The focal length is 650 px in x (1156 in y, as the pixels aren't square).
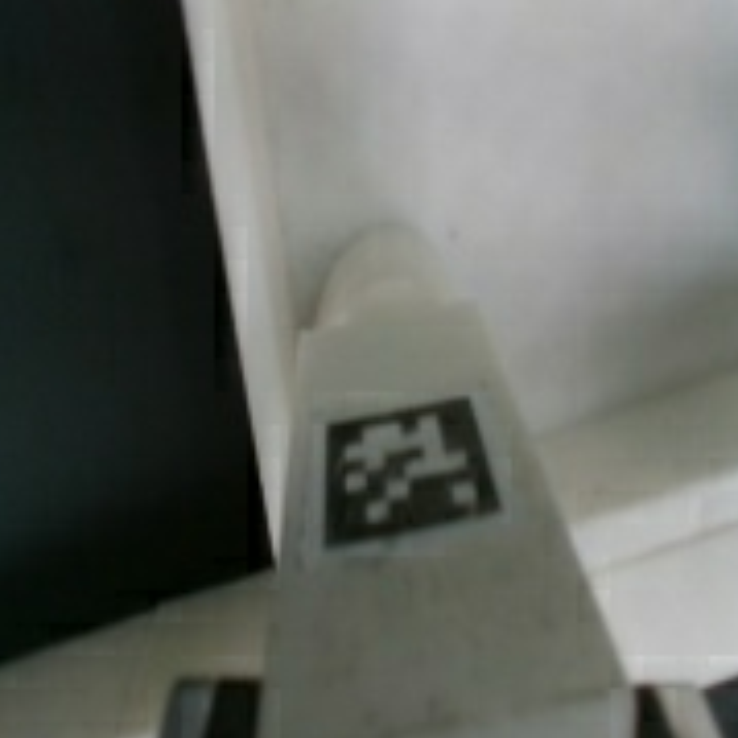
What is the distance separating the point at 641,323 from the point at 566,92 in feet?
0.114

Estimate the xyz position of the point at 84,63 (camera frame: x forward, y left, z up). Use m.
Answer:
(0.134, 0.057, 0.035)

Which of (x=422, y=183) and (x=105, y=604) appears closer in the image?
(x=422, y=183)

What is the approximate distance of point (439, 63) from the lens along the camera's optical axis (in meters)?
0.133

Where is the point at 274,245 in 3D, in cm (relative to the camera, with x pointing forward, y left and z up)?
(12.8, 1.8, 1.4)

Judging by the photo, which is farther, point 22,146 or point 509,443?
point 22,146

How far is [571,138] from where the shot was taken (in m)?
0.137

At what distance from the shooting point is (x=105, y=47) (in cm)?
13.4

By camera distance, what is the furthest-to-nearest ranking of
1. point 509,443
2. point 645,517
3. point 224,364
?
point 224,364, point 645,517, point 509,443

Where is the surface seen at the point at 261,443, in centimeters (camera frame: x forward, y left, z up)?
(12.0, 2.0, -0.8)

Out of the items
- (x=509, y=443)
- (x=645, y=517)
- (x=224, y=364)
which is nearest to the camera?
(x=509, y=443)

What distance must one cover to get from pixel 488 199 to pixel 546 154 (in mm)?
13

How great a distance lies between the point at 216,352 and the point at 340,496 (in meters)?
0.076

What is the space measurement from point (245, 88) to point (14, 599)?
95 millimetres

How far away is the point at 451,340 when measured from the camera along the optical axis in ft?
0.337

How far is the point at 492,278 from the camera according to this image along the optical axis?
0.142 m

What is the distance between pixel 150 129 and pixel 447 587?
0.322 ft

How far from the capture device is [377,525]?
73 mm

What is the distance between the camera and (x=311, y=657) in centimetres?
6.1

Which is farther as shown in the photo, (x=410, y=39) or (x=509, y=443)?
(x=410, y=39)

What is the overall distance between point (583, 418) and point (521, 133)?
4.0 cm

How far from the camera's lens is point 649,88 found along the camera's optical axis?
0.443ft

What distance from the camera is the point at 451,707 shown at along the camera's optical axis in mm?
55
